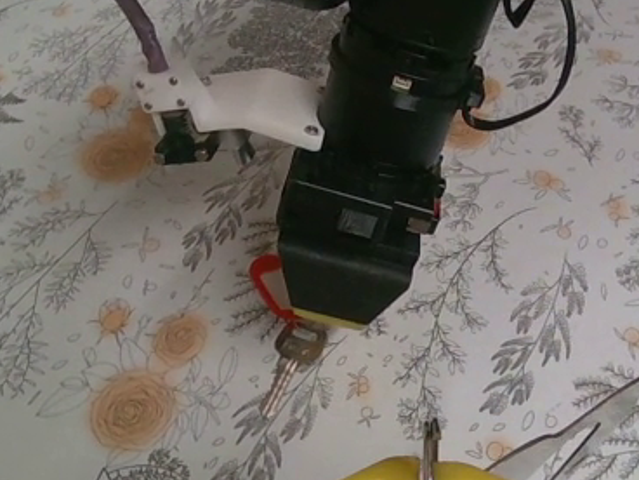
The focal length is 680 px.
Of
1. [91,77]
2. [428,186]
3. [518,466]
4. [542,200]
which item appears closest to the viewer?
[428,186]

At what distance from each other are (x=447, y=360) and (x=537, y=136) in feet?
0.578

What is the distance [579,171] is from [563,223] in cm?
4.5

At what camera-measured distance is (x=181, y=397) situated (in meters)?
0.343

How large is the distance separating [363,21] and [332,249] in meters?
0.091

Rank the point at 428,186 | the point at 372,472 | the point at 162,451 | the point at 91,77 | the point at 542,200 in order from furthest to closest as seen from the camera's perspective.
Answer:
1. the point at 91,77
2. the point at 542,200
3. the point at 162,451
4. the point at 428,186
5. the point at 372,472

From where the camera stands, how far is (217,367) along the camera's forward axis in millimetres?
351

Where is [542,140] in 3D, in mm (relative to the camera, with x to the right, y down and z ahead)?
(146, -66, 429)

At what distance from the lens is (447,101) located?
10.01 inches

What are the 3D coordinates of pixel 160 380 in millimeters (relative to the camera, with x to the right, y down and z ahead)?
(-78, 70, 349)

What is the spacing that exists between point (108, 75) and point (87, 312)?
0.625 feet

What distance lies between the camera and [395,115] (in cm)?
25.3

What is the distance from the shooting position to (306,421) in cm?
33.0

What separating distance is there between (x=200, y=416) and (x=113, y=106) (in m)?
0.233

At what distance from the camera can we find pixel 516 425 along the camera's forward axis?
12.55 inches

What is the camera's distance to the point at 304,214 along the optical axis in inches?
10.88

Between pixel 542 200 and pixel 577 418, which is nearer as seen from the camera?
pixel 577 418

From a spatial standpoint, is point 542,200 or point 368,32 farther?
point 542,200

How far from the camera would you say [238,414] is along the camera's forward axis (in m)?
0.335

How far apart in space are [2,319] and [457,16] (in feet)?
0.934

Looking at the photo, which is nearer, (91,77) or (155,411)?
(155,411)

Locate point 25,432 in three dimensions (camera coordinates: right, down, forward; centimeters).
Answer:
(-13.8, 9.1, 33.9)

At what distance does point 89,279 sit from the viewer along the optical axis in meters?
0.389
